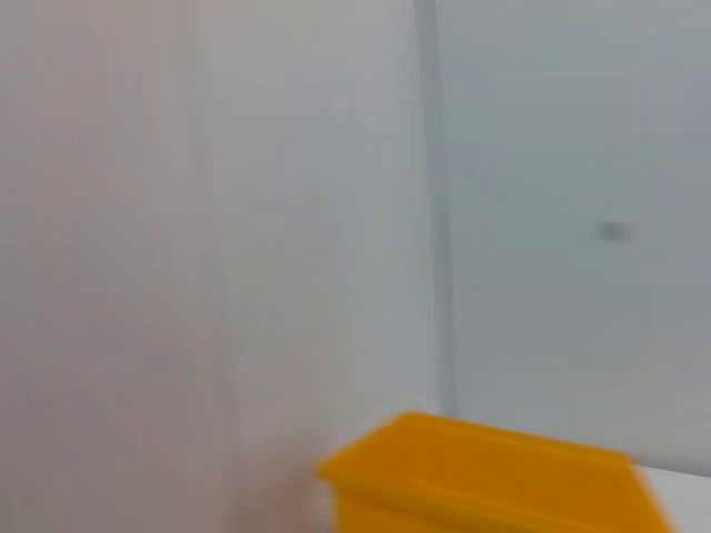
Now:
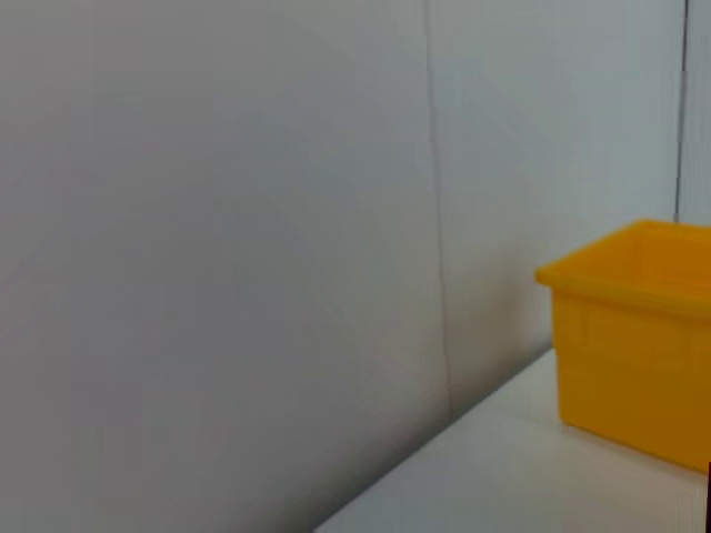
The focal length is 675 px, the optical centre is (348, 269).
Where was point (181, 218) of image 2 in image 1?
out of view
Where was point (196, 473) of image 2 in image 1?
out of view
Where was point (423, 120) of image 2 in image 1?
[180, 324]
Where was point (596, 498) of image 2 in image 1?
out of view
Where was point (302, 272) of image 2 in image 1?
[39, 483]
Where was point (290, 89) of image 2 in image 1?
[39, 304]
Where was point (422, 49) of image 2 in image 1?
[180, 262]
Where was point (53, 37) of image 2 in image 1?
out of view
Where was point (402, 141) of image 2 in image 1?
[157, 345]
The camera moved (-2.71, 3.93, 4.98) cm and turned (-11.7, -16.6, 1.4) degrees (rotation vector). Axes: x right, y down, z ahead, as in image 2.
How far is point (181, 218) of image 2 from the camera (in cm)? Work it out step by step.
In image 1: out of view, so can't triangulate
Depth by eye ≈ 34.7 cm
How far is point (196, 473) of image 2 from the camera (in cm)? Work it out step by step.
In image 1: out of view, so can't triangulate
Depth by eye ≈ 37.9 cm
